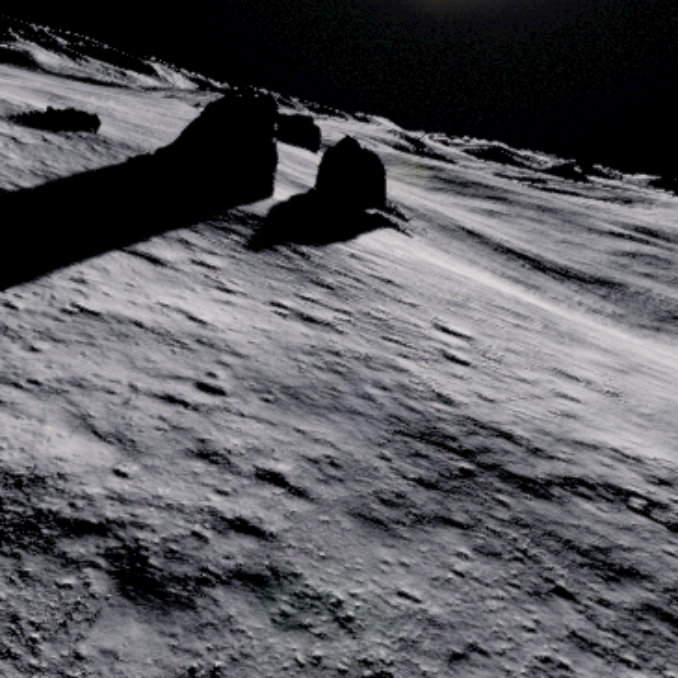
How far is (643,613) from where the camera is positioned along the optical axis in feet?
35.2

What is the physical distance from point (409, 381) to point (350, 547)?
719 centimetres

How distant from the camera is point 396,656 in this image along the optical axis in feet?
29.2

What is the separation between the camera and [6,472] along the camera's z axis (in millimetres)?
10506

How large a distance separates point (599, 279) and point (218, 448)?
7474 centimetres

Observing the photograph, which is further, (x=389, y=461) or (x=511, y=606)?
(x=389, y=461)

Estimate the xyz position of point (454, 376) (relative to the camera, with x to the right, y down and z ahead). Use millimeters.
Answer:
(3640, 1086, 18388)

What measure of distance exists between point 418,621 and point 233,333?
10090 millimetres

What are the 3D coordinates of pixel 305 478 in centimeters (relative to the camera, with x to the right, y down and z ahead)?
(-59, 266, 1210)

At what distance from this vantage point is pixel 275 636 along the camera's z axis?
28.8ft

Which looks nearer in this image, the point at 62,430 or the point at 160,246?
the point at 62,430

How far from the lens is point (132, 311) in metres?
17.4

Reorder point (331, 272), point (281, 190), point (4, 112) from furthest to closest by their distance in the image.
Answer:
point (281, 190)
point (4, 112)
point (331, 272)

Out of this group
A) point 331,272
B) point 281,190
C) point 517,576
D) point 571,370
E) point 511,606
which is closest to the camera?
point 511,606

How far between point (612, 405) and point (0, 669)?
1786cm

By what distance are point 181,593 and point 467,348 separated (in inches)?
566

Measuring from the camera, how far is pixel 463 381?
18.2 m

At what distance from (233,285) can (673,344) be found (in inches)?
1940

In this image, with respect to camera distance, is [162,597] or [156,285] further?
[156,285]

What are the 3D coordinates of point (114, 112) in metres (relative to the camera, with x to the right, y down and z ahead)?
(-21.62, -22.25, 57.87)

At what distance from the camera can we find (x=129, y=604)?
873 centimetres

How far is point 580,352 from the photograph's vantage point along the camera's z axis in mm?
25820

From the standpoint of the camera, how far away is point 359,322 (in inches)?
825
